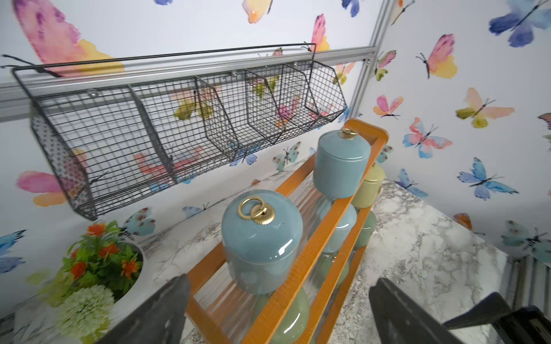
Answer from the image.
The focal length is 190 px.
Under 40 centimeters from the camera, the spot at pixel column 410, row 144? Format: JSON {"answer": false}
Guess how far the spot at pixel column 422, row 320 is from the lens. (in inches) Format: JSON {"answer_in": 2.6}
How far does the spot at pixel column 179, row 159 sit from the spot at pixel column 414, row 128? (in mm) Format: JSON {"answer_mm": 841}
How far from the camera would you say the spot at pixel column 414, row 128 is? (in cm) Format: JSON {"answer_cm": 76.1}
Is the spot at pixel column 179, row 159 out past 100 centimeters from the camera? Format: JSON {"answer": false}
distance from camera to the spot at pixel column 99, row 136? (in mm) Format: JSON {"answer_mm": 334}
